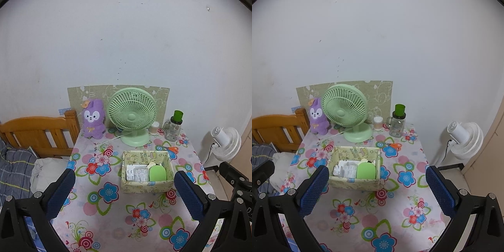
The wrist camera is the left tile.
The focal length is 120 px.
1. How far does the white fan located at (225, 143) lie from the point of view of this shot (m)?
0.667 m
2. How far does the spot at (182, 44) lie from the point of view of this shot (m)?
0.487 m
3. How far does the pale yellow-green storage box located at (146, 187) lie from the point of view of this shot (m)?
0.383 m
4. How far does the white charger located at (130, 173) lie from the point of view of this shot (m)?
0.440 m
